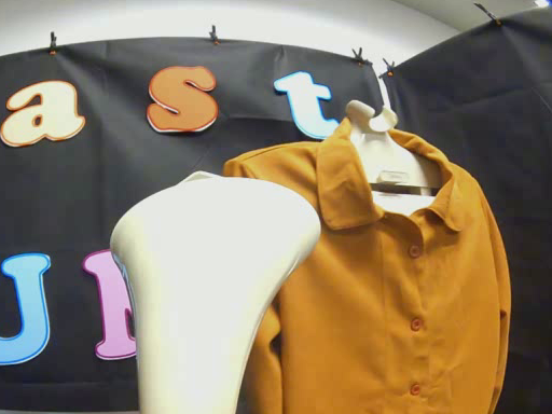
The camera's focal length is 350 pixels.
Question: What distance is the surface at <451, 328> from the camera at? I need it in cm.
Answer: Somewhere near 42.4 centimetres.

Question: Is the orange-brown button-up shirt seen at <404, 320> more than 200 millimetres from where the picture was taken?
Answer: Yes.

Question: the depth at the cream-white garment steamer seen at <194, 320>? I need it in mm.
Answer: About 116 millimetres from the camera.

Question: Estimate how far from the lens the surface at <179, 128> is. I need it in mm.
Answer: Roughly 960 millimetres from the viewpoint.

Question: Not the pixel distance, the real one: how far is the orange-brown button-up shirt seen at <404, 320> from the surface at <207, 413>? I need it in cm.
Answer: 37.1 centimetres

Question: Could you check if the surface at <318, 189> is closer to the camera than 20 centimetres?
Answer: No.

